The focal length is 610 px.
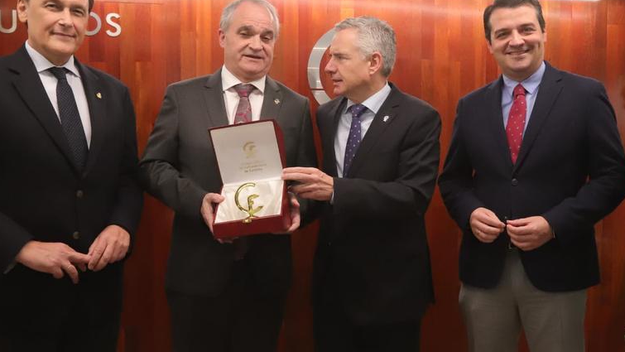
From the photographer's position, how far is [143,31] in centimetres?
344

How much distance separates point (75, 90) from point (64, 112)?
132mm

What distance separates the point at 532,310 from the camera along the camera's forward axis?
2304 millimetres

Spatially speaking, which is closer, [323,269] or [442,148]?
[323,269]

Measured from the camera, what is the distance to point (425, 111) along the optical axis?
2.46 metres

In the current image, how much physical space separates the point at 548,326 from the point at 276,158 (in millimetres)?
1205

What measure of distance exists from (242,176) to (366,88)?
656mm

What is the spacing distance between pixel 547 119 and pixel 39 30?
186 cm

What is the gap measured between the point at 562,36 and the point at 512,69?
1.57 m

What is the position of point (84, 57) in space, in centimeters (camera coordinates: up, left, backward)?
(65, 124, -340)

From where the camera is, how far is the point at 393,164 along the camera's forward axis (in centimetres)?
242

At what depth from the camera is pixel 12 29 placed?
336 cm

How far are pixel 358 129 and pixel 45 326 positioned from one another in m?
1.33

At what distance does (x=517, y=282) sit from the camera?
2.32 metres

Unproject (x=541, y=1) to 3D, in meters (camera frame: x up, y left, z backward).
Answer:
(1.07, -1.41, -3.67)

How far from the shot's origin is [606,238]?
12.5 ft

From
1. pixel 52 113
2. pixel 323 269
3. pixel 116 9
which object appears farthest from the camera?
pixel 116 9

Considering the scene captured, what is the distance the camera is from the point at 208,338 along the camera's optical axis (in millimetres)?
2426

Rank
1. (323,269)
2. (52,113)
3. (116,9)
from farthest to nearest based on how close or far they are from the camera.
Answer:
1. (116,9)
2. (323,269)
3. (52,113)

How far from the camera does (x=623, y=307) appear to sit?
3.83 metres

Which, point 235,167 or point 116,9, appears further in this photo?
point 116,9

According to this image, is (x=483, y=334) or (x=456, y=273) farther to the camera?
(x=456, y=273)

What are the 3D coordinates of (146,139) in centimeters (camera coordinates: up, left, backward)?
(20, 93, -346)
